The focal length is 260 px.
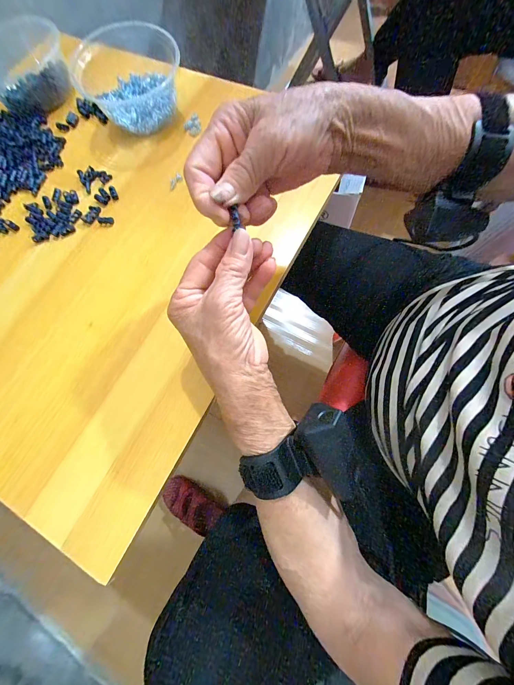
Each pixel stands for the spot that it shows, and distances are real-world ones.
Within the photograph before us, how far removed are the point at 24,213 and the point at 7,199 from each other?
0.041m

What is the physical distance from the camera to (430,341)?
26.1 cm

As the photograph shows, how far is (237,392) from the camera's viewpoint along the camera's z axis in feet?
0.621

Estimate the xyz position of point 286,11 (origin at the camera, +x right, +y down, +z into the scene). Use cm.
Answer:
(10.2, -116.3, 92.1)

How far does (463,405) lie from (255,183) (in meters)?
0.219

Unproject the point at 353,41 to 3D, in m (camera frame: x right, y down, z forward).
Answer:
(0.414, -1.292, 1.123)

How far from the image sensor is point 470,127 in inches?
7.82

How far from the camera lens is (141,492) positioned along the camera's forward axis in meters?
0.244

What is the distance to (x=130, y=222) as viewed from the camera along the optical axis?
33.8 centimetres

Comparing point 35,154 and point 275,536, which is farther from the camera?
point 35,154

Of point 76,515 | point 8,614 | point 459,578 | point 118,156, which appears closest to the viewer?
point 459,578

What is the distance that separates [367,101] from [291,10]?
1.227 metres

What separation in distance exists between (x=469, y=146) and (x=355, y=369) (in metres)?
0.321

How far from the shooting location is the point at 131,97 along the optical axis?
37.1 cm

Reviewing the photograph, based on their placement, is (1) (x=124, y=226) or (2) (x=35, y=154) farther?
(2) (x=35, y=154)

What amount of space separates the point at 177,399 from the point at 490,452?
0.827 ft

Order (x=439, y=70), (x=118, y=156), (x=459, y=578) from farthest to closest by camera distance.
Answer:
(x=439, y=70) > (x=118, y=156) > (x=459, y=578)

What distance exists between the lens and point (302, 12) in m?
0.933

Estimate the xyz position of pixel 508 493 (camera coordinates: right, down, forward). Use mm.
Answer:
(142, 85, 148)

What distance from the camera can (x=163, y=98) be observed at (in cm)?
35.8

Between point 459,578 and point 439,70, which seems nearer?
point 459,578

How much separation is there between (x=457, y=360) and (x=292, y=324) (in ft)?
2.003

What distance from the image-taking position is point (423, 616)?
0.196 metres
